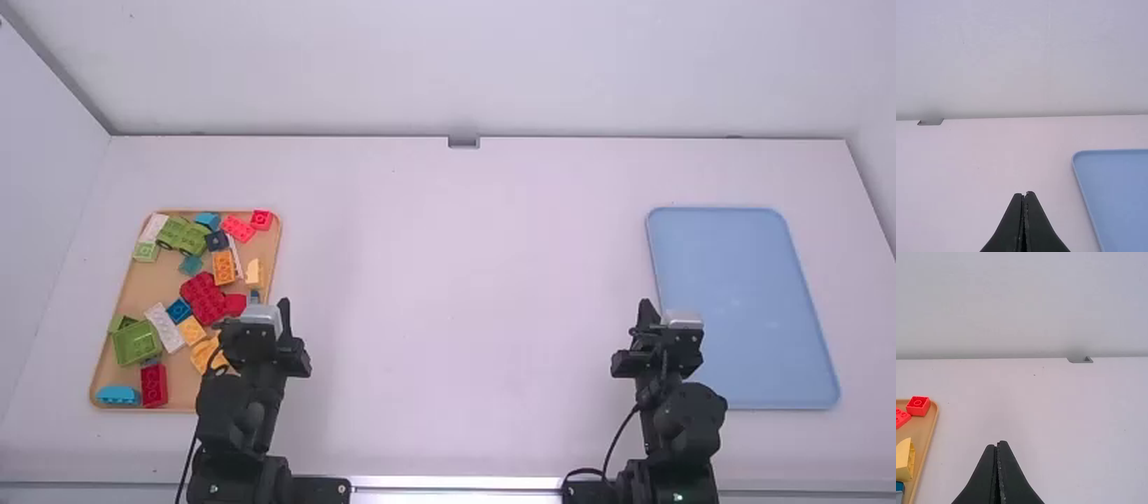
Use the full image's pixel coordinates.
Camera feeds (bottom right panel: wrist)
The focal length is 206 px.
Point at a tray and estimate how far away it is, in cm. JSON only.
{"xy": [924, 435], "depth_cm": 33.2}
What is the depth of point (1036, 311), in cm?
52.9
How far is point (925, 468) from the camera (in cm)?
29.0
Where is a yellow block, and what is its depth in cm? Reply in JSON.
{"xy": [903, 461], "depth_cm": 26.0}
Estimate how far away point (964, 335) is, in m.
0.56
